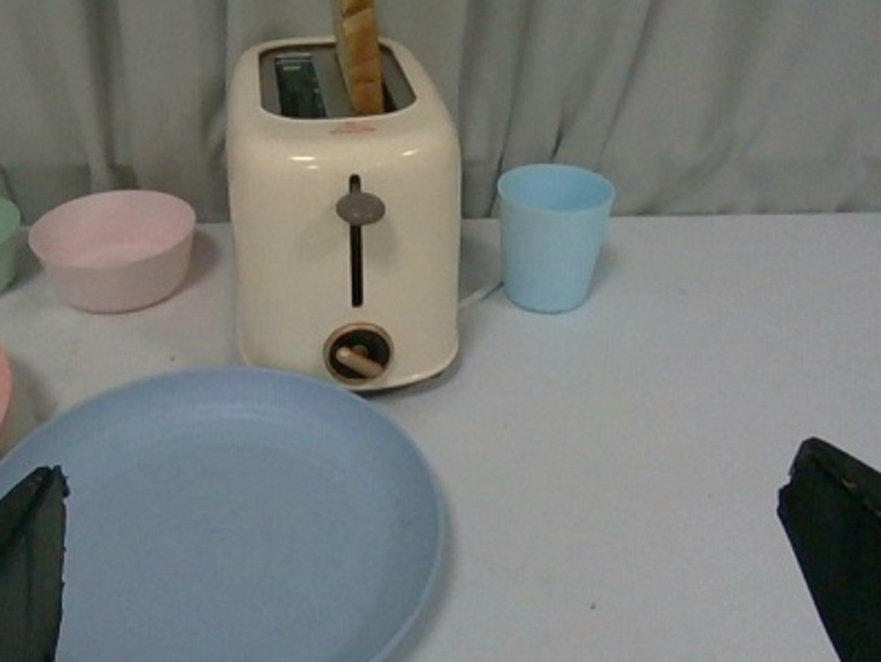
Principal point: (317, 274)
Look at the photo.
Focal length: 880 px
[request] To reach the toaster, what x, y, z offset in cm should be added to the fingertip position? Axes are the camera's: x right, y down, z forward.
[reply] (0.5, -6.1, 34.3)
